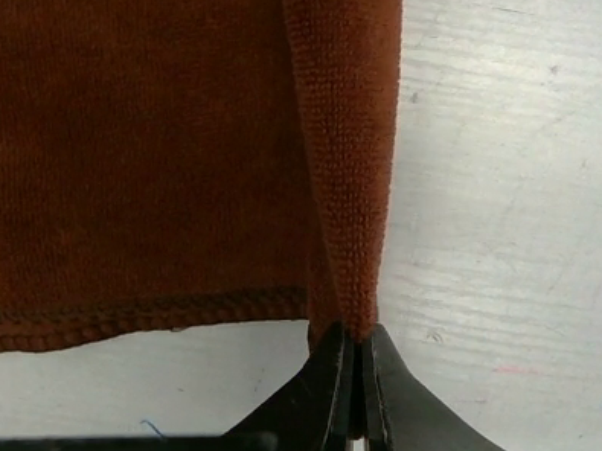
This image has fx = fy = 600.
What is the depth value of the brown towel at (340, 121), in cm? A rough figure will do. 14 centimeters
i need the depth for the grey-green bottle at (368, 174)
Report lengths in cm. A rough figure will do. There isn't a grey-green bottle in this view.
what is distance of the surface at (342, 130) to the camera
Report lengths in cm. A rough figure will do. 14 centimeters
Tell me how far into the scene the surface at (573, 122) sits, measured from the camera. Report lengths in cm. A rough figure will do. 17 centimeters
